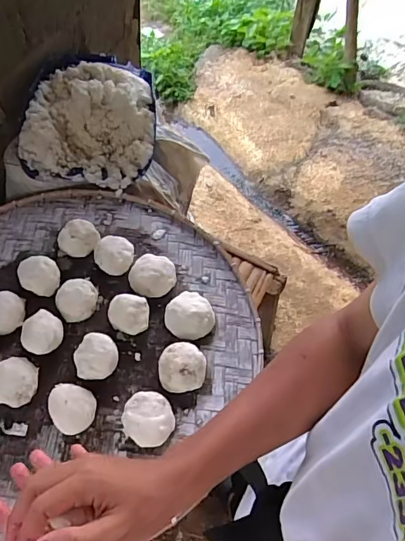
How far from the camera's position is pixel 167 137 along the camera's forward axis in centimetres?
112.9

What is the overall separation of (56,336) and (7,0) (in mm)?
697

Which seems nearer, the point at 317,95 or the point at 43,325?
the point at 43,325

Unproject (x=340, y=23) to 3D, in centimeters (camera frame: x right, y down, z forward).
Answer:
(73.3, -132.3, 240.8)

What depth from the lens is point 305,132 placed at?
2011mm

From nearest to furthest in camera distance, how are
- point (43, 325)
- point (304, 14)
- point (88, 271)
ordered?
point (43, 325) → point (88, 271) → point (304, 14)

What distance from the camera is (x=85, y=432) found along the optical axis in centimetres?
72.0

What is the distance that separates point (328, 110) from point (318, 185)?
453 mm

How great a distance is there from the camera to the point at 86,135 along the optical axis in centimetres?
100.9

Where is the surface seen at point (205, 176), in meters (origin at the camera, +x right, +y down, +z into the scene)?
(0.013, -0.388, 1.826)

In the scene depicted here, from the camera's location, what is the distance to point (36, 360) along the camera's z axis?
0.762 m

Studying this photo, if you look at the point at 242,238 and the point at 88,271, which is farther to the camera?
the point at 242,238

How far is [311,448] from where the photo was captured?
1.416 ft

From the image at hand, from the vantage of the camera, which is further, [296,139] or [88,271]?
[296,139]

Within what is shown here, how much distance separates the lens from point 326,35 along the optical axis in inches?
93.11

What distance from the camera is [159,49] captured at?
7.088ft

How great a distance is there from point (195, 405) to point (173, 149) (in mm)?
669

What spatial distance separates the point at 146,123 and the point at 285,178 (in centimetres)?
102.4

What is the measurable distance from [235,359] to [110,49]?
1045mm

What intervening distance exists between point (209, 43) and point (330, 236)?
1224mm

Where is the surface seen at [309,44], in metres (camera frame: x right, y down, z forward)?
(0.539, -1.140, 2.264)

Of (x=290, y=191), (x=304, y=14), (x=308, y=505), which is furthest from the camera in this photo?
(x=304, y=14)

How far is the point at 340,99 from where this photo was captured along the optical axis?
2.121 m
